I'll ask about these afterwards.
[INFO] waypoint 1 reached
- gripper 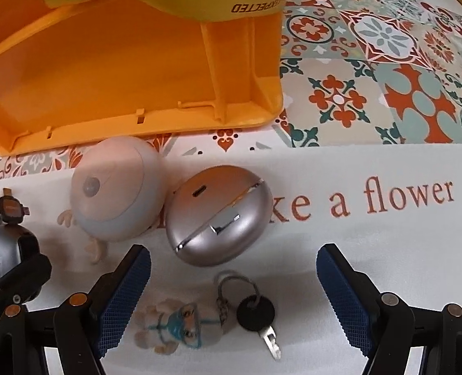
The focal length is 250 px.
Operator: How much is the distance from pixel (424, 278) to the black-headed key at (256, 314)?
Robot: 11.8 cm
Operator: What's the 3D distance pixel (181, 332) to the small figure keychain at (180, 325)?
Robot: 0.4 cm
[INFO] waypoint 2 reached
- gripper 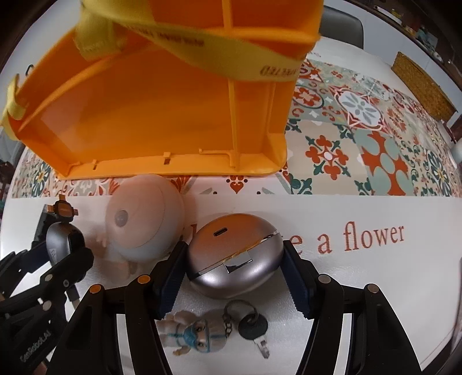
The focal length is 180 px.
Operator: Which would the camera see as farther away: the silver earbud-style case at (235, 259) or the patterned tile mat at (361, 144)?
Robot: the patterned tile mat
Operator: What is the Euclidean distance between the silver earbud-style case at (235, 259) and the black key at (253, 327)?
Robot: 6.3 cm
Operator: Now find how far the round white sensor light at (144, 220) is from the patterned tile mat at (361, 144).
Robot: 23.1 cm
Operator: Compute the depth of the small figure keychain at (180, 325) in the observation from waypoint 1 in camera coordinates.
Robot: 11.4 cm
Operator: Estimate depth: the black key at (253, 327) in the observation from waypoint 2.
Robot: 10.3 cm
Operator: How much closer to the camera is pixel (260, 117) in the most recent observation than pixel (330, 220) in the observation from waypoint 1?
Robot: 4.9 cm
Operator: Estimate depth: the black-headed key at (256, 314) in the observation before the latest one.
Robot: 13.2 cm
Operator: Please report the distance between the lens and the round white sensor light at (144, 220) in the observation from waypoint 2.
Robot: 10.9 cm
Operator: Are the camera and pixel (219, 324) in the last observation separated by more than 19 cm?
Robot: no
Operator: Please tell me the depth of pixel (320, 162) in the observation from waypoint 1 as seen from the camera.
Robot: 16.5 cm
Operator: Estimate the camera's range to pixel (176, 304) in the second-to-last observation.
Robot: 13.9 cm
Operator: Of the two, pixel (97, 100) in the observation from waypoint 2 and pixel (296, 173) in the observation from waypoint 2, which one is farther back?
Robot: pixel (296, 173) in the observation from waypoint 2
